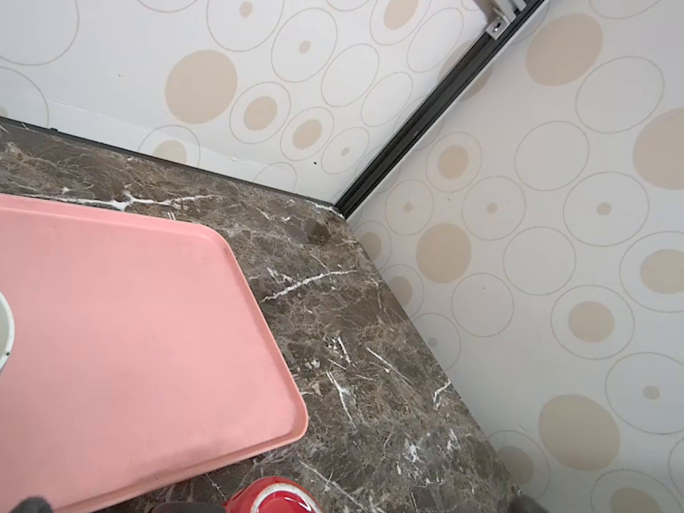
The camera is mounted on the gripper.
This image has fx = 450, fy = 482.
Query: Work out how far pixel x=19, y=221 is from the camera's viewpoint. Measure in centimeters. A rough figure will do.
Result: about 36 cm
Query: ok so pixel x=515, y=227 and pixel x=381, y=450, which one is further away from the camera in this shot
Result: pixel x=515, y=227
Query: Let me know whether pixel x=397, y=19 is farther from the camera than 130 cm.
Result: nope
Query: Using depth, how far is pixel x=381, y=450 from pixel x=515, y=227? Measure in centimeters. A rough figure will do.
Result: about 45 cm
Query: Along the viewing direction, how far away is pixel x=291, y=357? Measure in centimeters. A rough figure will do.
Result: about 52 cm
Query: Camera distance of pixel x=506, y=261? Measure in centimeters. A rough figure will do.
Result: about 81 cm
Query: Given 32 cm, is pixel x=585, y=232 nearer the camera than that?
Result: nope
